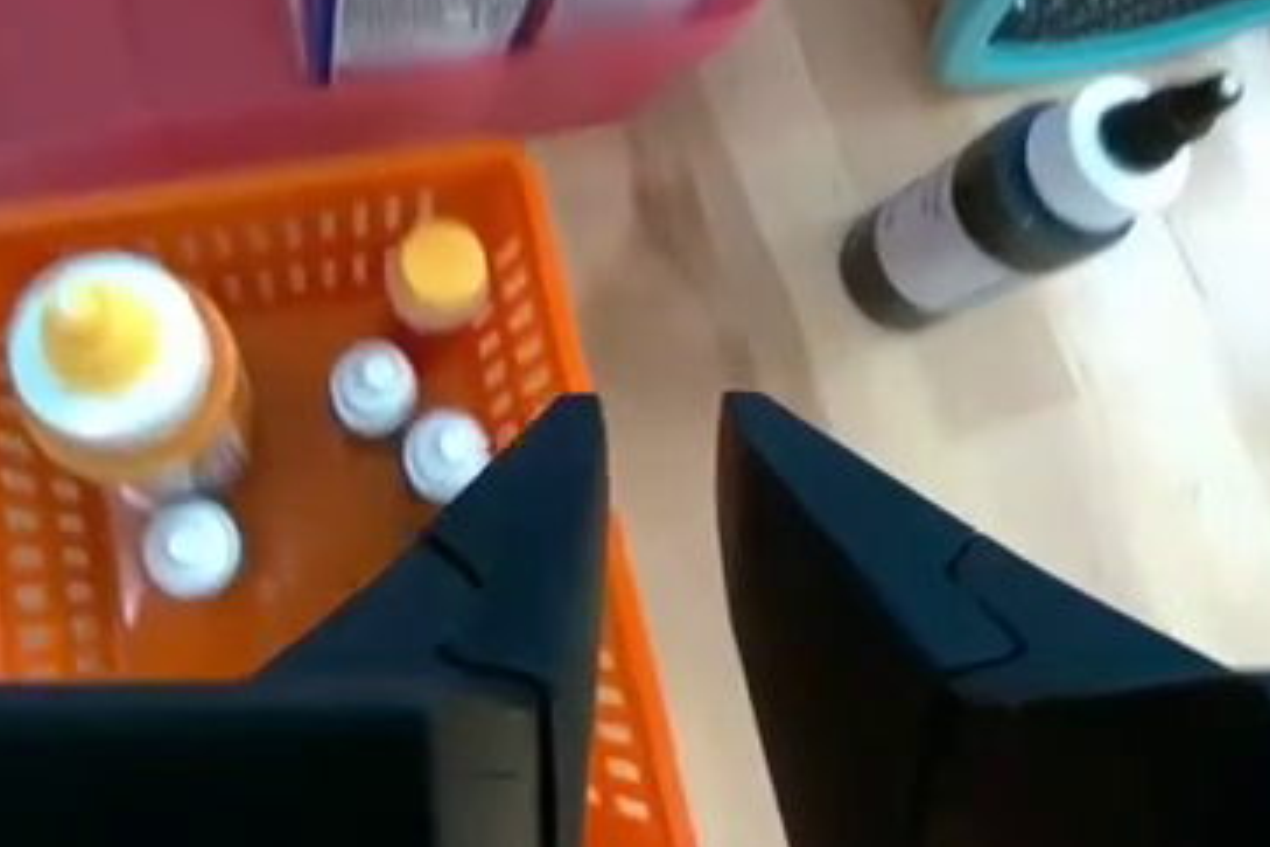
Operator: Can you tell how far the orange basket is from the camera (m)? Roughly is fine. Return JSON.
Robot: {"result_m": 0.23}
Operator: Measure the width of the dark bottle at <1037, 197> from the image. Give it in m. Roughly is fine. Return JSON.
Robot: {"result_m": 0.03}
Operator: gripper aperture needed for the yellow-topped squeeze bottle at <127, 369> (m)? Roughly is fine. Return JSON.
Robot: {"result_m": 0.03}
